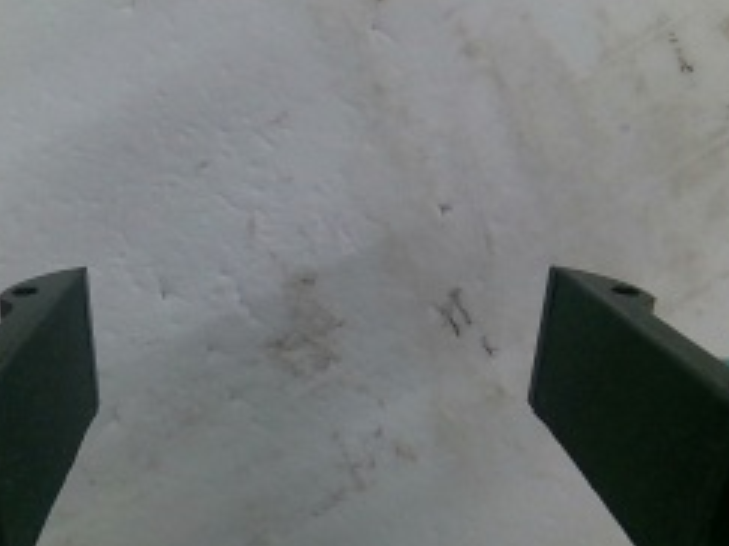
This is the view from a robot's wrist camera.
What depth would a depth sensor at the camera report for the point at (328, 514)? ~13.7cm
What depth would a depth sensor at the camera report for the point at (607, 301)? ~9.5cm
What depth would a depth sensor at the camera report for the point at (337, 151)? ~13.2cm
What depth would a depth sensor at the camera report for the point at (163, 457)? ~13.2cm
